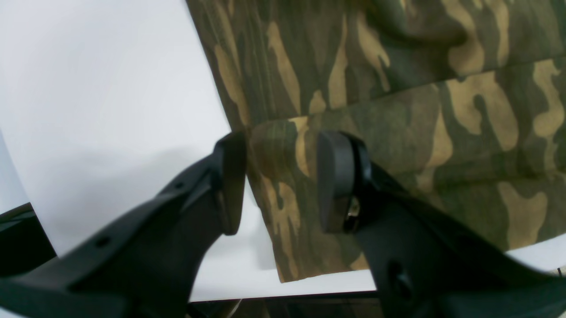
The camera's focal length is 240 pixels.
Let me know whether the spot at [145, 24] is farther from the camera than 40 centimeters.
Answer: No
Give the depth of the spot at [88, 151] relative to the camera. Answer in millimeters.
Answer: 245
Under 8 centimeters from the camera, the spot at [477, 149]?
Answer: No
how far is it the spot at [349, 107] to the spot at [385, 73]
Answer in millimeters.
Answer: 28
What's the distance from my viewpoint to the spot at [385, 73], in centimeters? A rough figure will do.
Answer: 14
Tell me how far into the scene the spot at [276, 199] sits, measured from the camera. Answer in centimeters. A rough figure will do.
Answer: 18
